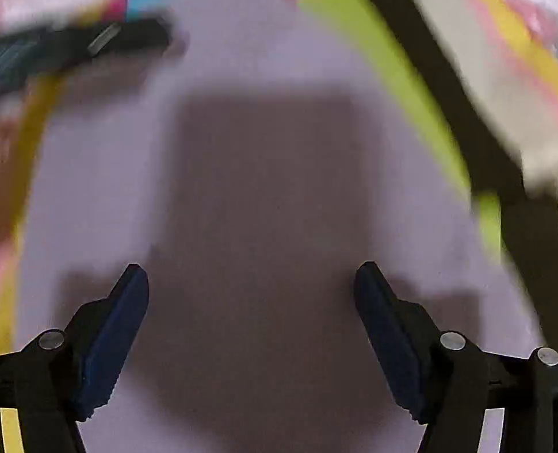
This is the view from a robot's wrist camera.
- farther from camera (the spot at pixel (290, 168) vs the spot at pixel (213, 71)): spot at pixel (213, 71)
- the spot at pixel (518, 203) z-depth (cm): 15.0
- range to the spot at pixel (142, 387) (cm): 12.0
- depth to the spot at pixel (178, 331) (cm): 12.9
